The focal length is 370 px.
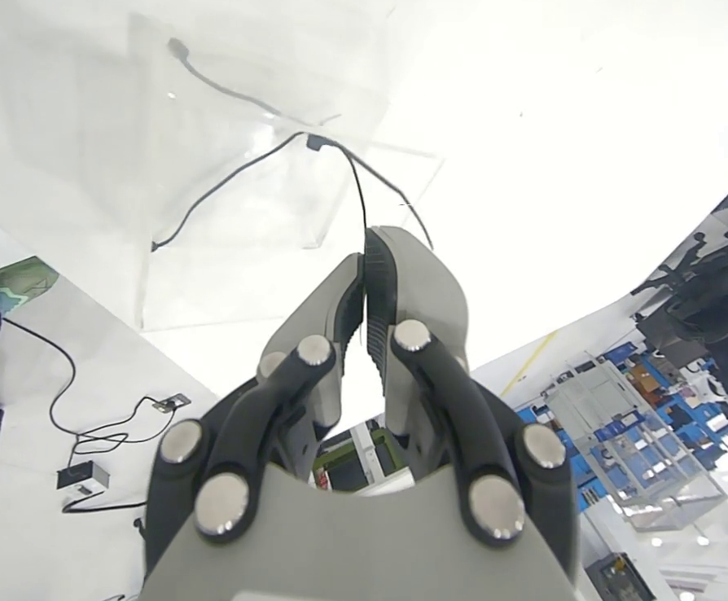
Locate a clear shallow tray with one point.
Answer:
(201, 286)

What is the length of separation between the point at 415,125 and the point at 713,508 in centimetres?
671.7

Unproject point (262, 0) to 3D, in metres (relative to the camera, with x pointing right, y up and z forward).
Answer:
(-0.031, 0.092, 0.099)

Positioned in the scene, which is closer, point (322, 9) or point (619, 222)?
point (322, 9)

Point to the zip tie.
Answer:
(317, 143)

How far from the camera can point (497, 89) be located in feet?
0.530

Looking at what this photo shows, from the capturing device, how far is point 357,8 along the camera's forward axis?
11.0 centimetres

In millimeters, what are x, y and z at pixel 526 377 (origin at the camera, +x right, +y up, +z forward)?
(1878, -841, 4356)

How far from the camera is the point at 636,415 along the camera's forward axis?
455.6 cm

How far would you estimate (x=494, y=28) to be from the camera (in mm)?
135

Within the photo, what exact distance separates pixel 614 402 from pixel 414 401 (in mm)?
5597

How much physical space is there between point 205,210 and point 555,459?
0.149 m

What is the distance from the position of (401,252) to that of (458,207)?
14.6 cm

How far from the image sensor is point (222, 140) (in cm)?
13.0

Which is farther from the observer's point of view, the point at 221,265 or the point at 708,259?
the point at 708,259

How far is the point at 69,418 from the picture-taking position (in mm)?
1412

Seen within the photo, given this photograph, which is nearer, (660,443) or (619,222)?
(619,222)

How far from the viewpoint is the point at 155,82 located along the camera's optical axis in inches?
4.16

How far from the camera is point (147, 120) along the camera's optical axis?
11.4 centimetres
